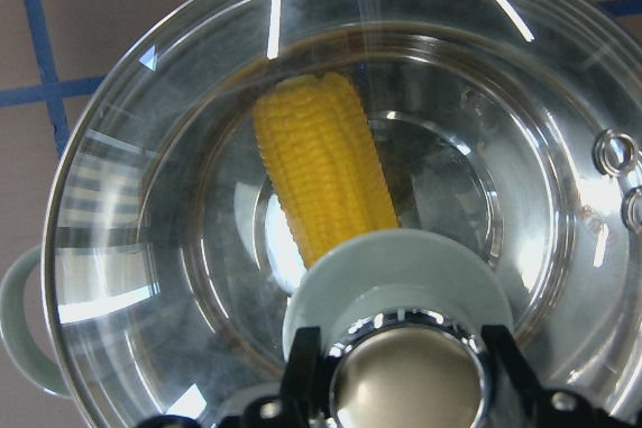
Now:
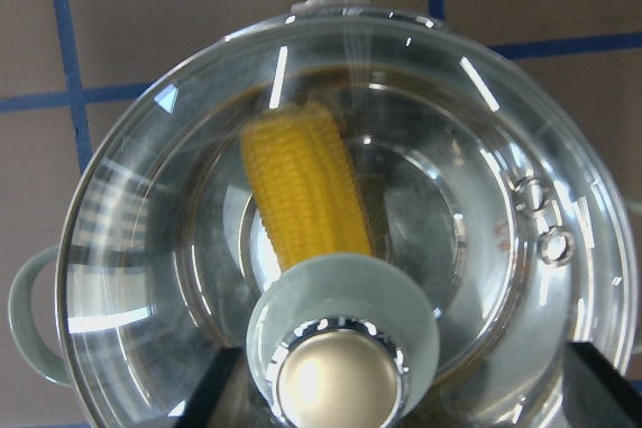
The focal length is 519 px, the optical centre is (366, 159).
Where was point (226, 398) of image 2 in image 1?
on the gripper
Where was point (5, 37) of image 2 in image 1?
out of view
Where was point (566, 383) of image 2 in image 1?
on the gripper
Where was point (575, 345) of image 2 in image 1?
on the gripper
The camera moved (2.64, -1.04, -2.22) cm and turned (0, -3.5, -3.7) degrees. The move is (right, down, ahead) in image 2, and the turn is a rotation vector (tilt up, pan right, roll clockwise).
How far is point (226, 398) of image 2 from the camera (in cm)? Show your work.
Same point in image 1: it moves with the camera, so can't triangulate
Depth ≈ 12.3 cm
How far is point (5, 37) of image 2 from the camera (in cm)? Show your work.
Same point in image 1: out of view, so can't triangulate
Depth ≈ 32.8 cm
